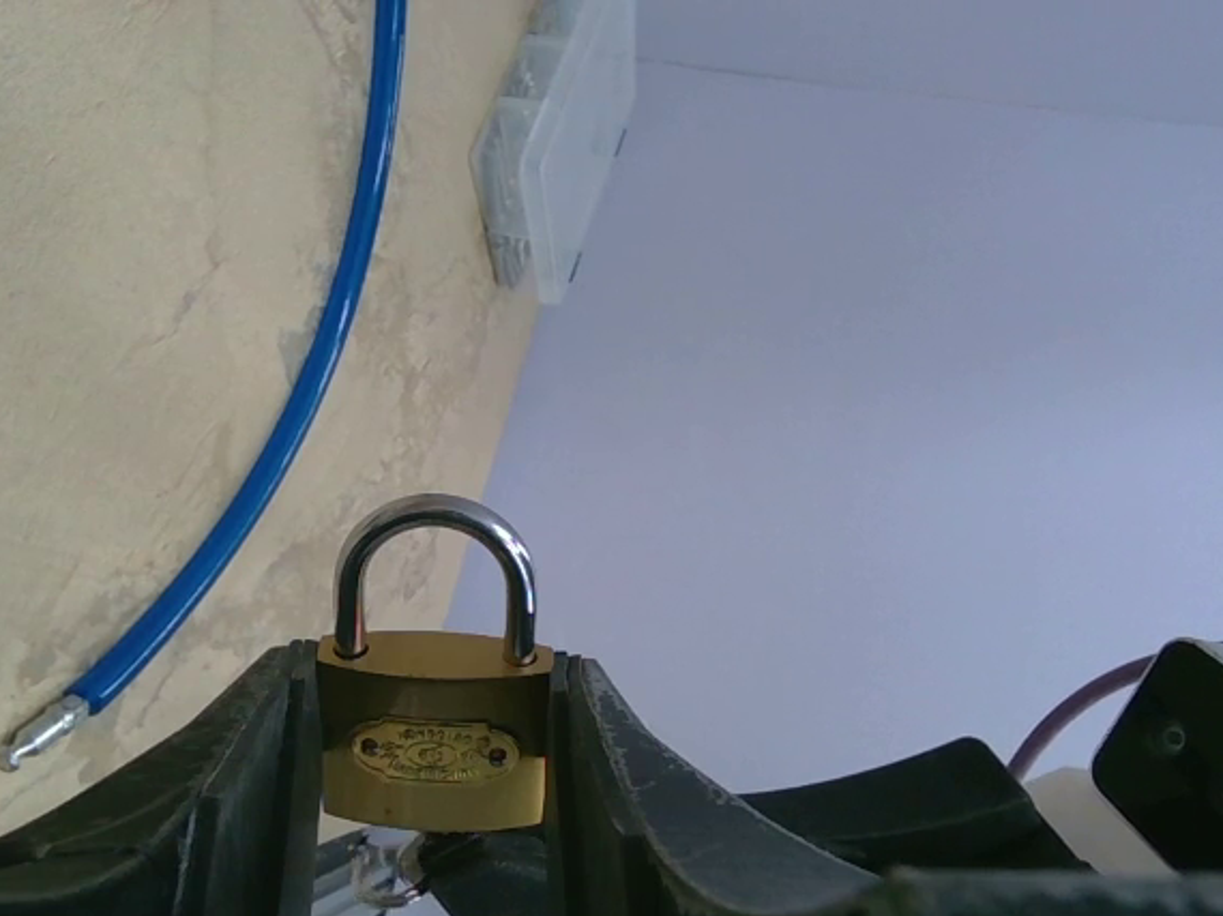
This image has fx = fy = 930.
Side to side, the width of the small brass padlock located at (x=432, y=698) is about 0.03 m.
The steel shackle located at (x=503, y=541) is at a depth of 0.13 m.
